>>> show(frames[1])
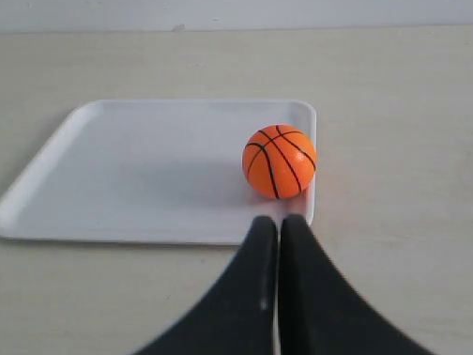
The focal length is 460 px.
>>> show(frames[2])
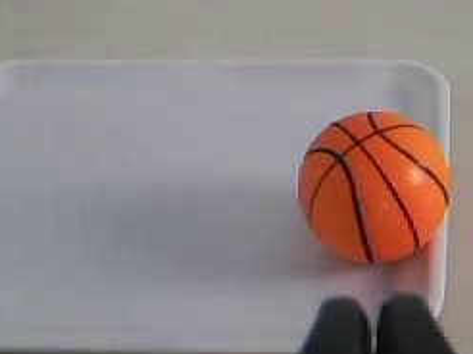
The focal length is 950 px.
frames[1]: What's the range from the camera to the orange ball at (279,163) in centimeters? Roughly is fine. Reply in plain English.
From where the picture was taken, the orange ball at (279,163) is about 35 cm away.
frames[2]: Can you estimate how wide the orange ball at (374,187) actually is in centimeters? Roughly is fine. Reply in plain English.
Edge to edge, the orange ball at (374,187) spans 6 cm.
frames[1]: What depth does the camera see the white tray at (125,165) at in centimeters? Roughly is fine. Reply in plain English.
The white tray at (125,165) sits 44 cm from the camera.
